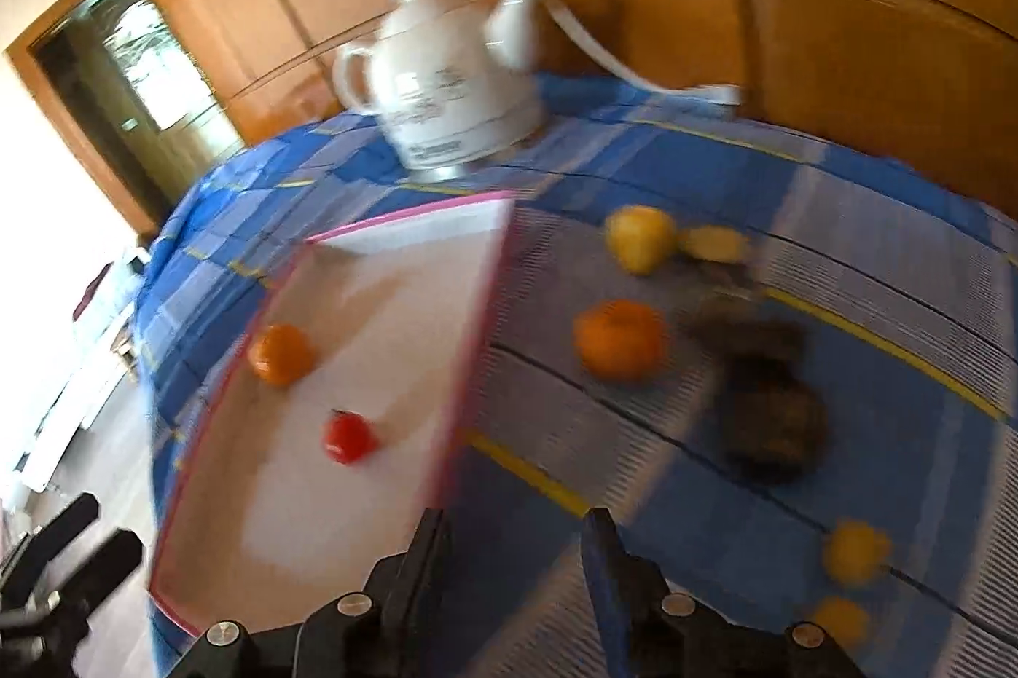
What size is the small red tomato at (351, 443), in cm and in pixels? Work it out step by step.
Real span ≈ 2.7 cm
Opposite edges: (333, 415), (362, 460)
Apparent span = √((362 − 333)² + (460 − 415)²) = 54 px
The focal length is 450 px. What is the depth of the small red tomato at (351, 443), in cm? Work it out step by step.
Depth = focal length × real span ÷ apparent span = 450 × 2.7 ÷ 54 = 22.5 cm
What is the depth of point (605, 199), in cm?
28.5
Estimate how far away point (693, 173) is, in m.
0.280
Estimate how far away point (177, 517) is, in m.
0.220
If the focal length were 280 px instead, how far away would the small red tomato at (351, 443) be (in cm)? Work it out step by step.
Depth = focal length × real span ÷ apparent span = 280 × 2.7 ÷ 54 = 14.0 cm
